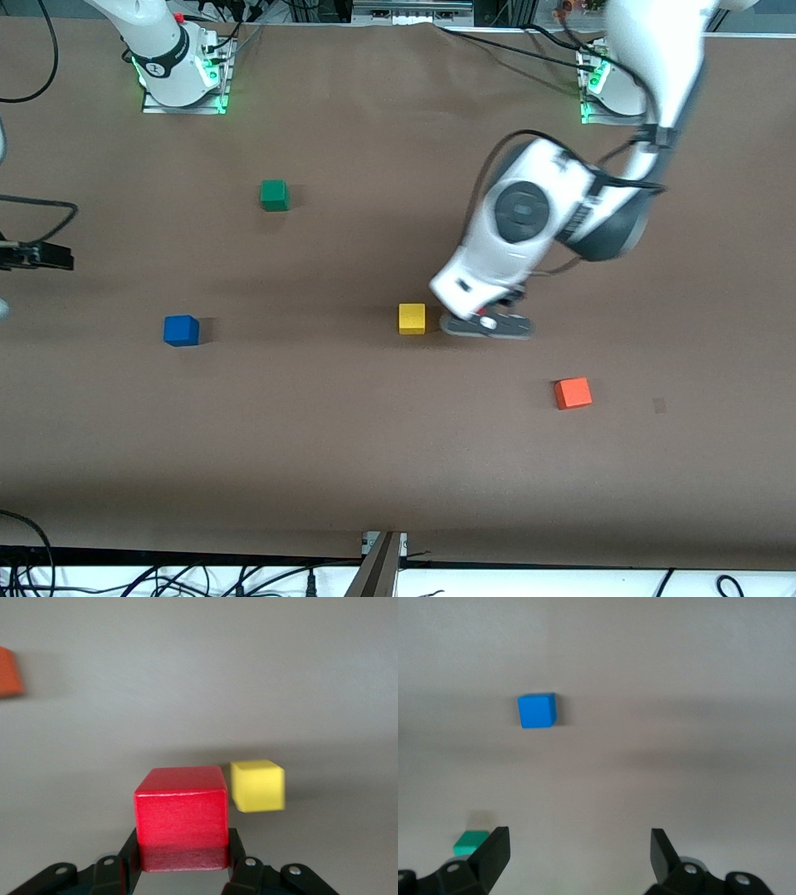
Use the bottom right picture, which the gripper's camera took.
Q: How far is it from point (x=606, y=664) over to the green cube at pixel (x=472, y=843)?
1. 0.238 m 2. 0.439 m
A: 2
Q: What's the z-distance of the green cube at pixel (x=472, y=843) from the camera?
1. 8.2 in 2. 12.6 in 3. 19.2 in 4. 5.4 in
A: 3
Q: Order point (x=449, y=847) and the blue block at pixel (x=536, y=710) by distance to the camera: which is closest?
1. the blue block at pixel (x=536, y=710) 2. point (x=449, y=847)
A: 1
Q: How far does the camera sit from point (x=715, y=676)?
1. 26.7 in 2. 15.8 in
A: 2
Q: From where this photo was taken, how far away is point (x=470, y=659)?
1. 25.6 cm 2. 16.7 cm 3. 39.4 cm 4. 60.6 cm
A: 3
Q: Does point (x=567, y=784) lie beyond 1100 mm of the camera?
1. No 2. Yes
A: 1
